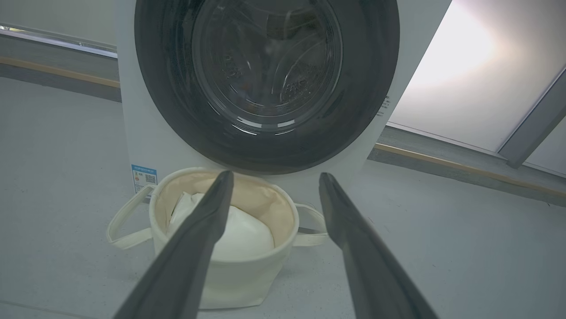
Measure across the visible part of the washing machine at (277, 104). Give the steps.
Real size ≈ 60.7 cm
Endpoints: (122, 104), (395, 104)
Size in the image = 395 − 122 = 273 px
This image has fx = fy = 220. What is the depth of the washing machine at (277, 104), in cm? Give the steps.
Distance = focal length × real size ÷ size in the image = 220 × 60.7 ÷ 273 = 48.9 cm
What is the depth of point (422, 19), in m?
0.39
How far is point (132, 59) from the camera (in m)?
0.43
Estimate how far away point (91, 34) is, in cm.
116.3
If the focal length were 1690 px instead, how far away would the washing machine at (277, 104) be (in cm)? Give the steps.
Distance = focal length × real size ÷ size in the image = 1690 × 60.7 ÷ 273 = 375.8 cm
